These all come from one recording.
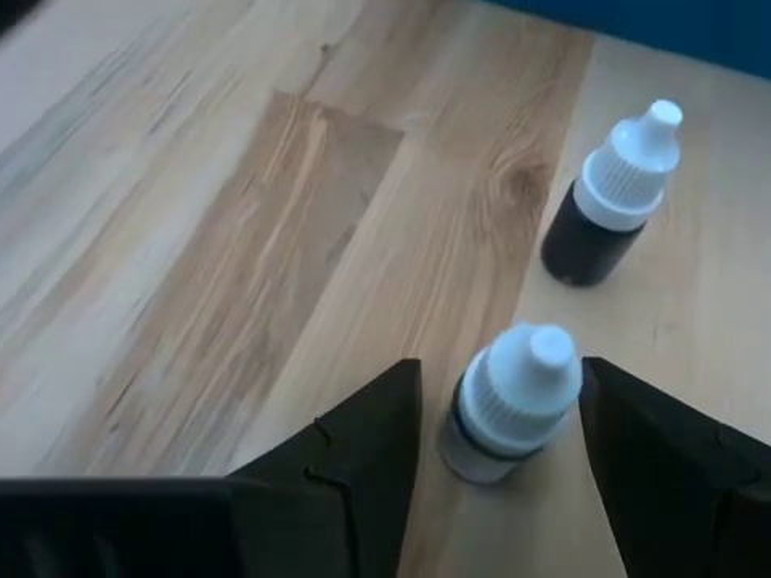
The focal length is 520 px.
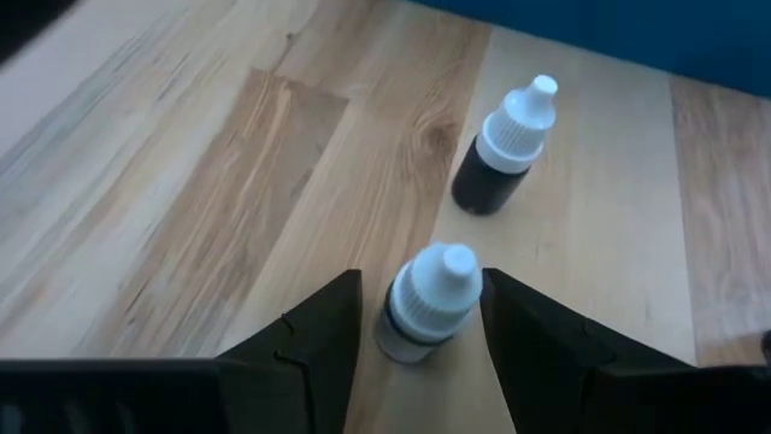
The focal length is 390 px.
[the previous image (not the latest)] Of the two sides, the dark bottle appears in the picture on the right.
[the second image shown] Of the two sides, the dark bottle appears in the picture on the right.
